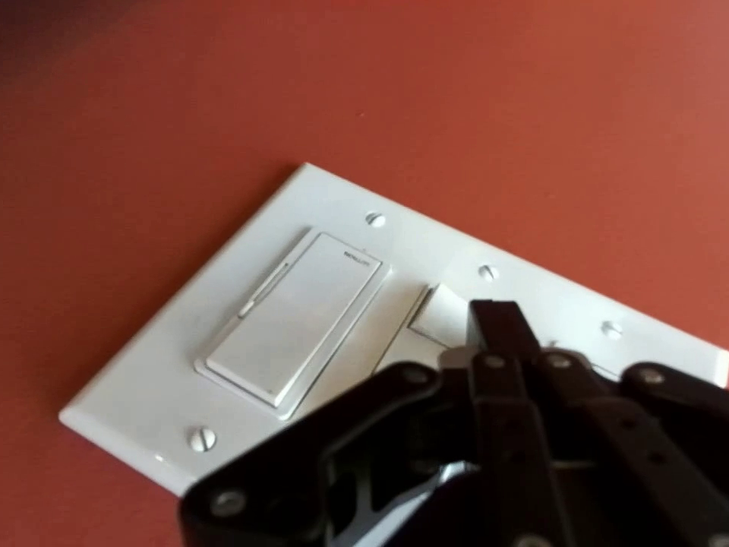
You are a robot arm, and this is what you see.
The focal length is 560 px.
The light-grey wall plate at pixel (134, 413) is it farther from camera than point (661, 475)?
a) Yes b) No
a) Yes
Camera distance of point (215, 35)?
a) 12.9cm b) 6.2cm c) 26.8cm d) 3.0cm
c) 26.8cm
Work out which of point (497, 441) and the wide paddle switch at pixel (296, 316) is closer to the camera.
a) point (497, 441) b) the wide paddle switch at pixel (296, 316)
a) point (497, 441)
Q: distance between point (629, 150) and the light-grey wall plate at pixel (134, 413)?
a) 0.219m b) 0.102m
a) 0.219m
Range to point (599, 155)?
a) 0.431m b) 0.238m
b) 0.238m
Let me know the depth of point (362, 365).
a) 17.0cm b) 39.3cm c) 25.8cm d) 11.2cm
a) 17.0cm
